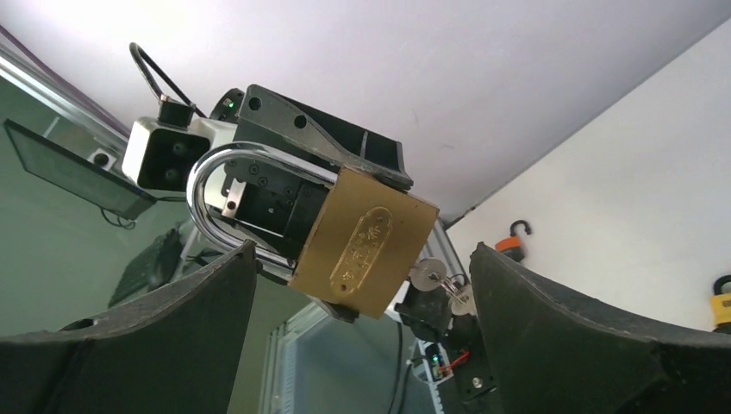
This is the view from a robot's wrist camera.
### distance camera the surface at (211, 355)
0.10m.

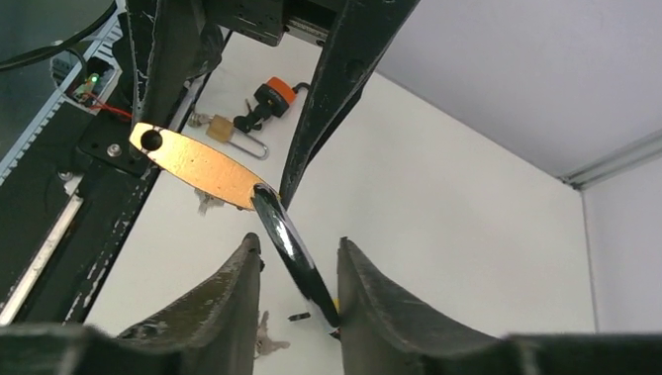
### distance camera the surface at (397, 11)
0.14m.

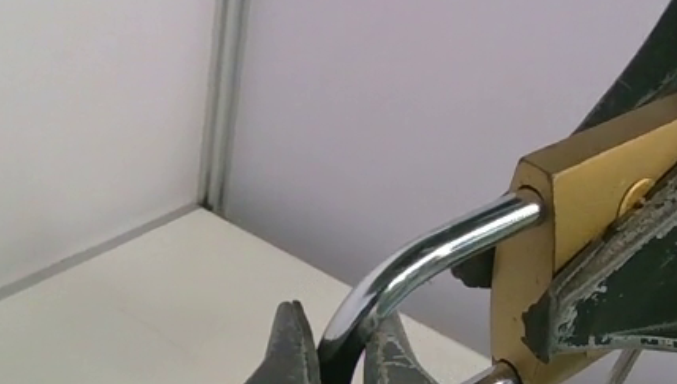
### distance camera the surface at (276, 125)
0.94m.

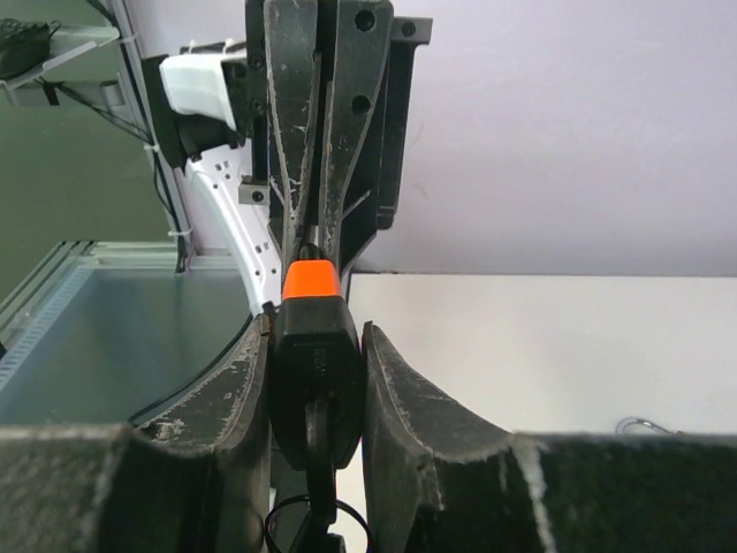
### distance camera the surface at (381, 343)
0.12m.

